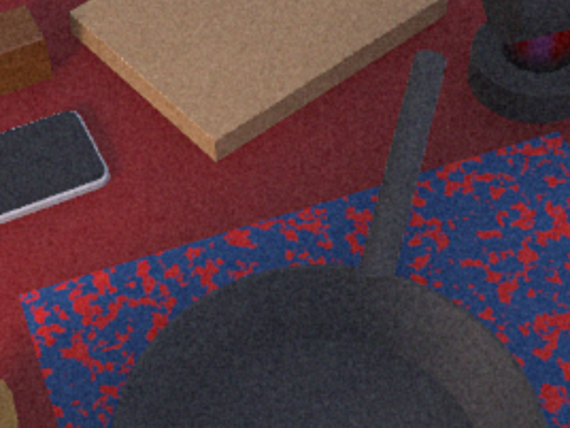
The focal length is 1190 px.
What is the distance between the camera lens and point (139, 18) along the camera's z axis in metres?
0.902

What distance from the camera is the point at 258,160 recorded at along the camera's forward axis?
0.841 meters

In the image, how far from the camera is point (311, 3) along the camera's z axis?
2.989 feet

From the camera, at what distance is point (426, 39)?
0.918 metres

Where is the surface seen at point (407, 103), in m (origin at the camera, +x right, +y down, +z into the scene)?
(0.079, -0.072, 0.784)

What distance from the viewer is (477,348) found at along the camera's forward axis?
0.703 m

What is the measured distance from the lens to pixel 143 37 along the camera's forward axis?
0.888 m

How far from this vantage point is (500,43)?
85.7cm

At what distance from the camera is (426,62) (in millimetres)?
796

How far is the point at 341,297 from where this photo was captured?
0.733 metres
